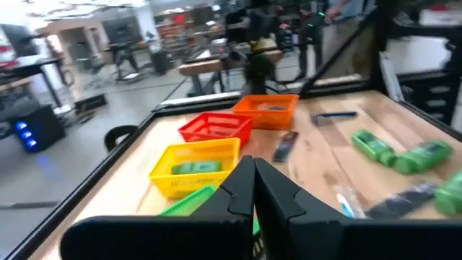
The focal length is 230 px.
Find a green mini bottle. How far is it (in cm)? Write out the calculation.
Pixel: (371, 145)
Edge pixels: (353, 134), (394, 162)
Size in pixels = sqrt((394 - 353)^2 + (162 - 134)^2) = 50 px
Physical size ≈ 11.0 cm
Distance from the camera = focal length * physical size / size in pixels = 230 * 11.0 / 50 = 50.6 cm
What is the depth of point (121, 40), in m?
4.661
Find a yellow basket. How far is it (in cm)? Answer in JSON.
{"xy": [220, 149], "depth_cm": 55.0}
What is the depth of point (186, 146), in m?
0.560
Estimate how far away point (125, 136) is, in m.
0.792
